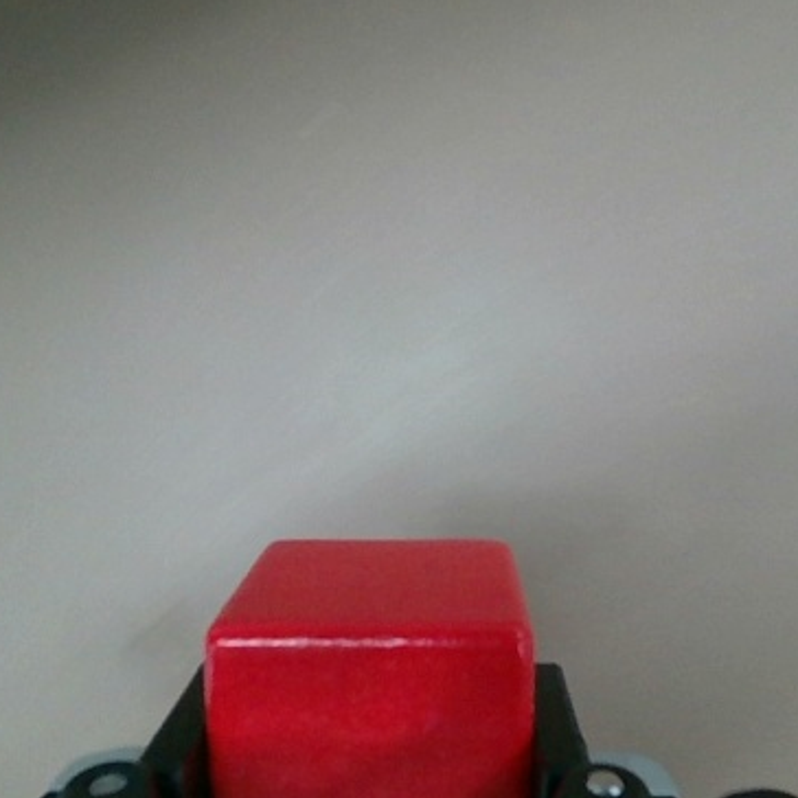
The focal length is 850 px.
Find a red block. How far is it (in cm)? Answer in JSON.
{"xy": [369, 663], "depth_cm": 12.9}
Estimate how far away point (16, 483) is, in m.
0.291
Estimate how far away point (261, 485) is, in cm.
29.4
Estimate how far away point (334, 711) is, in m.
0.129
